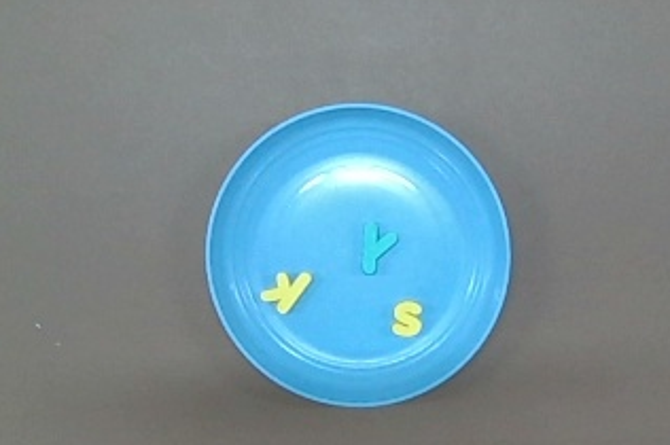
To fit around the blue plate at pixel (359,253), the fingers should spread 198 mm.
